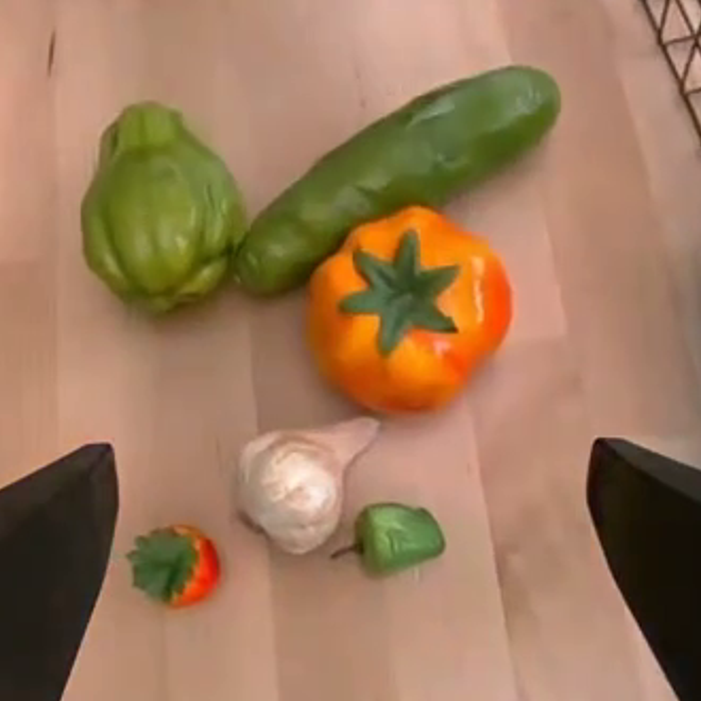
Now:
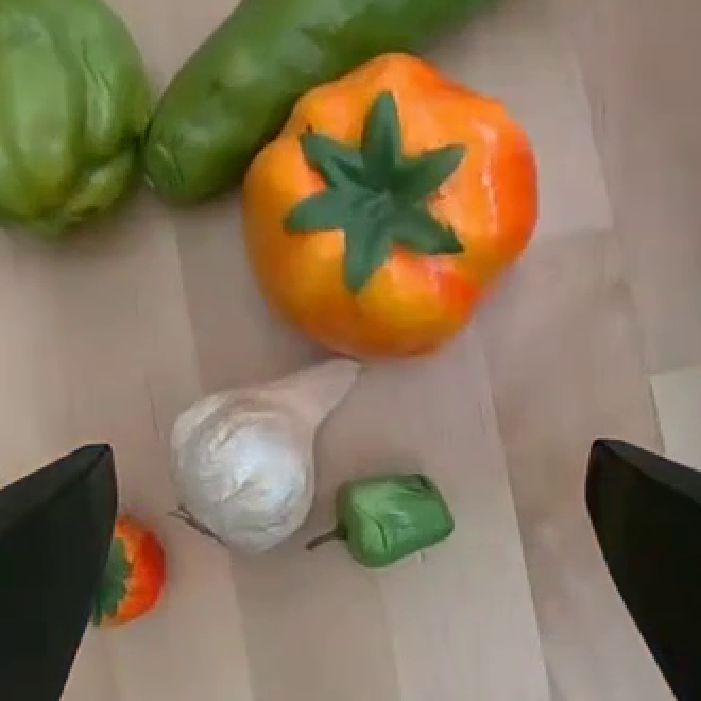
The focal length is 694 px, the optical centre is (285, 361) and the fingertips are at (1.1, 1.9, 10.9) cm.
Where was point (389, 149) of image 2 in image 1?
[412, 265]
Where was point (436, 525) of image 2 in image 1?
[431, 544]
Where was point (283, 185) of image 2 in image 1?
[339, 283]
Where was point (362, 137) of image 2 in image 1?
[394, 256]
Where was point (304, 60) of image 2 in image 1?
[356, 206]
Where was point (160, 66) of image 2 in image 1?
[247, 203]
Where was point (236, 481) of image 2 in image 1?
[288, 487]
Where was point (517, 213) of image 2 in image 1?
[497, 313]
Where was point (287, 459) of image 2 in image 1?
[325, 477]
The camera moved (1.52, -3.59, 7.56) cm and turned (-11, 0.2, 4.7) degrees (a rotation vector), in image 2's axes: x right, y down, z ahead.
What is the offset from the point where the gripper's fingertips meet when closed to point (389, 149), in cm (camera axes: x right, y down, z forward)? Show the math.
Match in image 1: (412, 265)
Lens distortion: small
With the camera's turn undone = (412, 265) rotated by (11, -0.2, -4.7) degrees = (401, 113)
Shift in y = 113 - 149 = -36 px
Pixels from centre = 113 - 361 = -248 px
Depth = (focal length * move down - pixels from centre * move ahead) / shift = (694 * (-3.59) - (-248) * 7.56) / (-36) = (-2491.46 - (-1874.88)) / (-36) = -616.58 / (-36) = 17.1 cm
Right of the camera = (x - centre x) * depth / focal length = (389 - 285) * 17.1 / 694 = 2.6 cm
Down from the camera = (y - centre y) * depth / focal length = (149 - 361) * 17.1 / 694 = -5.2 cm
From the fingertips = (right, down, depth) - fingertips = (2.6, -5.2, 17.1) - (1.1, 1.9, 10.9) = (1.5, -7.1, 6.2) cm
If I closed now, would that point be between the fingertips? no
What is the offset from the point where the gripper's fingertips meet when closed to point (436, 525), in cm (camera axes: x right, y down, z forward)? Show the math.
Match in image 1: (431, 544)
Lens distortion: small
With the camera's turn undone = (431, 544) rotated by (11, -0.2, -4.7) degrees = (433, 395)
Shift in y = 395 - 525 = -130 px
Pixels from centre = 395 - 361 = 34 px
Depth = (focal length * move down - pixels from centre * move ahead) / shift = (694 * (-3.59) - 34 * 7.56) / (-130) = (-2491.46 - 257.04) / (-130) = -2748.5 / (-130) = 21.1 cm
Right of the camera = (x - centre x) * depth / focal length = (436 - 285) * 21.1 / 694 = 4.6 cm
Down from the camera = (y - centre y) * depth / focal length = (525 - 361) * 21.1 / 694 = 5.0 cm
From the fingertips = (right, down, depth) - fingertips = (4.6, 5.0, 21.1) - (1.1, 1.9, 10.9) = (3.5, 3.1, 10.2) cm
If I closed now, would that point be between the fingertips? no
